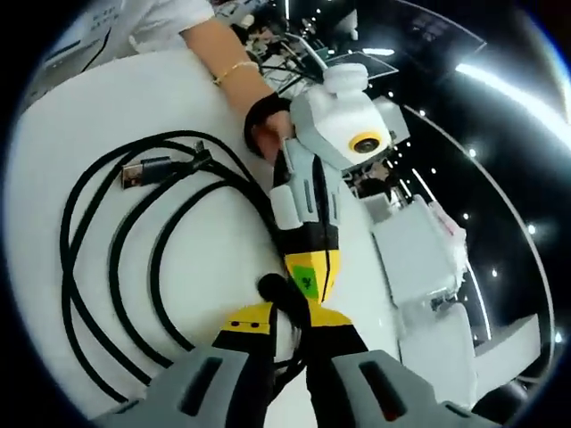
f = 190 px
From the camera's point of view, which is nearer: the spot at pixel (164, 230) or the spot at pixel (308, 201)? The spot at pixel (164, 230).
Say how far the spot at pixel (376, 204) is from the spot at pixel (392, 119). 345cm.
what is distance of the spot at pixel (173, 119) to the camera 12cm.
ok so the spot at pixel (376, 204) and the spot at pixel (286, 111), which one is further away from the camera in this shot The spot at pixel (376, 204).
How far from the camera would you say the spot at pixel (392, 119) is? 412cm.
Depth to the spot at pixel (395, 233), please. 71cm.
